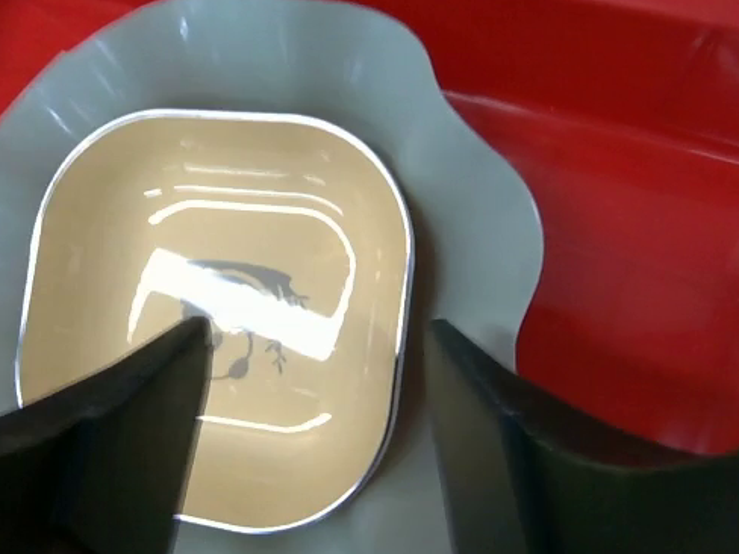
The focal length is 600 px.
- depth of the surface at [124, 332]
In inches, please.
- approximately 9.2 in
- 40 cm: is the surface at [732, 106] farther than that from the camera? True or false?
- false
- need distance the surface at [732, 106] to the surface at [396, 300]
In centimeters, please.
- approximately 12.3 cm
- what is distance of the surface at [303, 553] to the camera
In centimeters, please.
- approximately 19.1 cm
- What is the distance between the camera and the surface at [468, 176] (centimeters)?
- approximately 17.6 cm
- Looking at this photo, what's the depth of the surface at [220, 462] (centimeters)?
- approximately 21.4 cm
